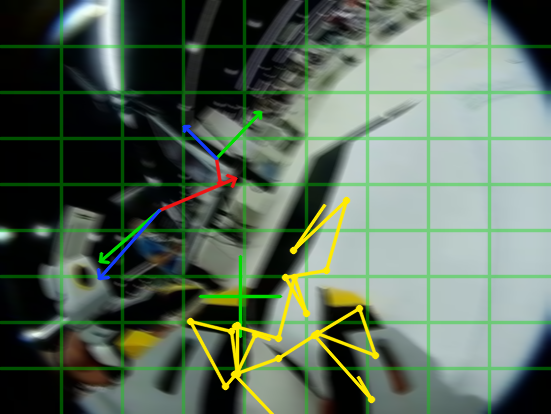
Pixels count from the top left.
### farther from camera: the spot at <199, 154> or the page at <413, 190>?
The spot at <199, 154>.

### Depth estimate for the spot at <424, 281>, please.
Around 76 mm.

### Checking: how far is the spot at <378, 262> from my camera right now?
Around 116 mm.

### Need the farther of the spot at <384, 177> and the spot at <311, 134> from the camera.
The spot at <311, 134>.

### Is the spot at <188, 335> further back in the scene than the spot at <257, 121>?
No.

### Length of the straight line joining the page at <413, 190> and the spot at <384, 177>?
Around 43 mm.

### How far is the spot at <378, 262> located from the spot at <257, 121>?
Around 5556 mm.

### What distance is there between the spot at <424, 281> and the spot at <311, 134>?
Around 509 mm.

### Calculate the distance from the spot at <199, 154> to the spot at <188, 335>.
Around 384 mm.

